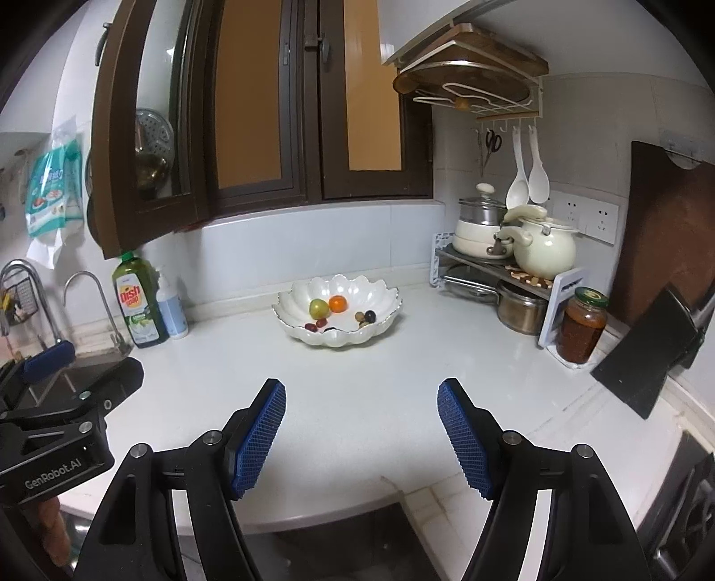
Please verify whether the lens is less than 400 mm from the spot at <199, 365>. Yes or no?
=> no
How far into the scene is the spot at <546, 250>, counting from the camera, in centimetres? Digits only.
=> 47.6
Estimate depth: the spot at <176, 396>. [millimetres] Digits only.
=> 407
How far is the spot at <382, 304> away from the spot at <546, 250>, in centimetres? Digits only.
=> 39.7
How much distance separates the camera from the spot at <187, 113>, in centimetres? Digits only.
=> 42.8
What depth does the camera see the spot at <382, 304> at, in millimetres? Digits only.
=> 652
